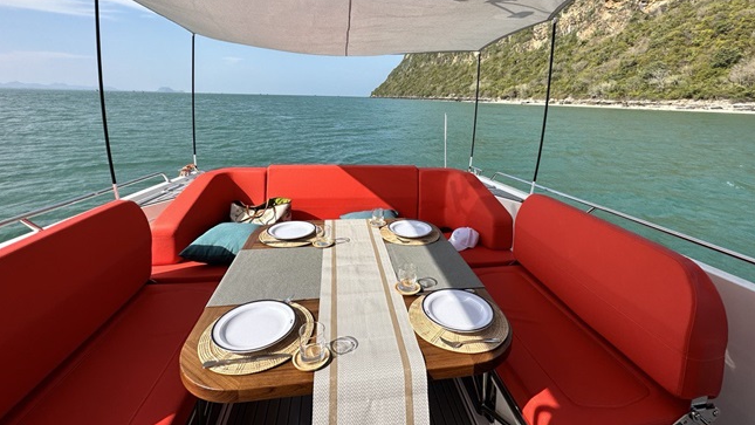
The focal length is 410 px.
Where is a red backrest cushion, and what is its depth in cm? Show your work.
Position in the image: (629, 294)
Opposite edges: (521, 207), (722, 369)
Apparent size = √((722 - 521)² + (369 - 207)²) = 258 px
Actual size ≈ 90.2 cm
Distance from the camera = focal length · actual size / apparent size = 410 · 90.2 / 258 = 143.3 cm
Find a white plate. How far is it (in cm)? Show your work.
Position in the image: (254, 326)
Opposite edges: (213, 337), (294, 314)
Apparent size = √((294 - 213)² + (337 - 314)²) = 84 px
Actual size ≈ 25.1 cm
Distance from the camera = focal length · actual size / apparent size = 410 · 25.1 / 84 = 122.5 cm
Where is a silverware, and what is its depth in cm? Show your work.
Position in the image: (244, 360)
Opposite edges: (201, 364), (292, 355)
Apparent size = √((292 - 201)² + (364 - 355)²) = 91 px
Actual size ≈ 23.9 cm
Distance from the camera = focal length · actual size / apparent size = 410 · 23.9 / 91 = 107.7 cm
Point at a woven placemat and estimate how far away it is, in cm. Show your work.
Position in the image: (252, 365)
Opposite edges: (201, 362), (313, 321)
Apparent size = √((313 - 201)² + (362 - 321)²) = 119 px
Actual size ≈ 33.0 cm
Distance from the camera = focal length · actual size / apparent size = 410 · 33.0 / 119 = 113.7 cm
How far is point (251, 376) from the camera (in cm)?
107.0
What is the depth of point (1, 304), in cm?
121.3
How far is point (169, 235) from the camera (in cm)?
212.9
